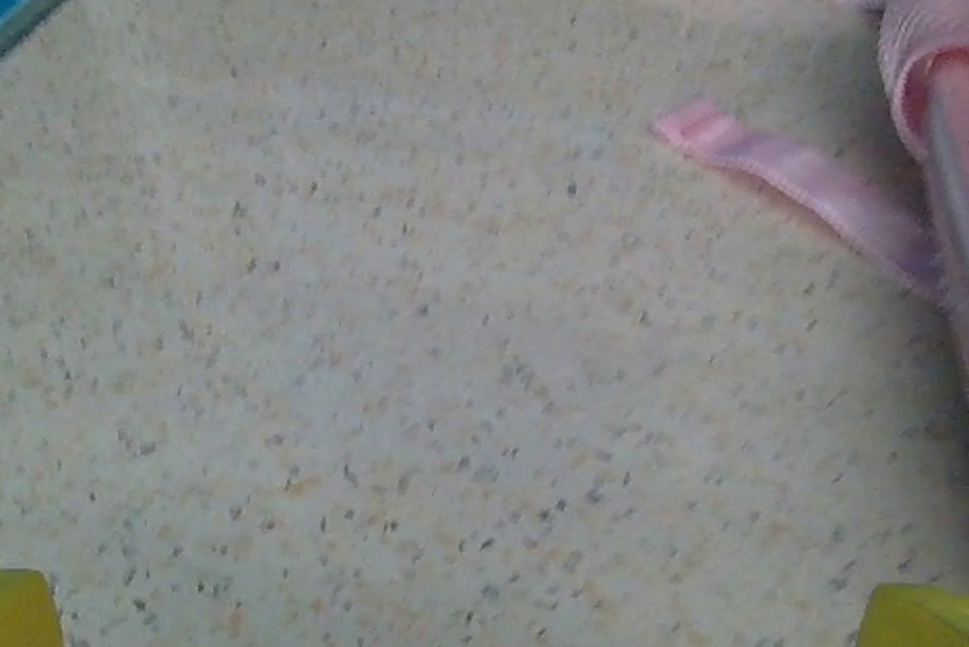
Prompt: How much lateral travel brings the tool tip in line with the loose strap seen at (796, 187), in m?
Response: Right 0.107 meters

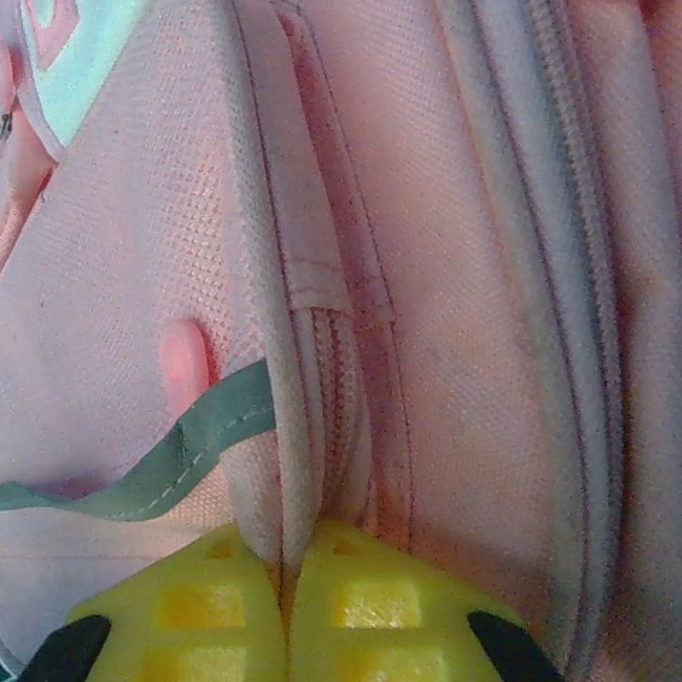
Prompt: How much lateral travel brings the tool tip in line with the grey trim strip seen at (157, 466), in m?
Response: Left 0.024 meters

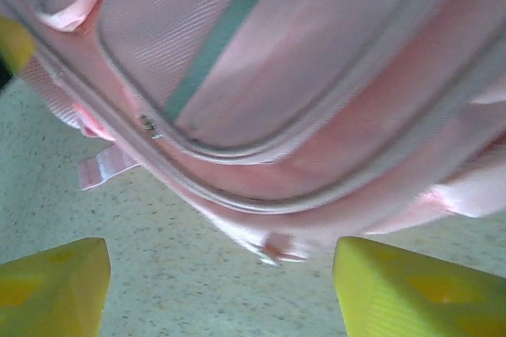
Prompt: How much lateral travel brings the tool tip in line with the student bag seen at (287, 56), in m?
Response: Right 0.027 meters

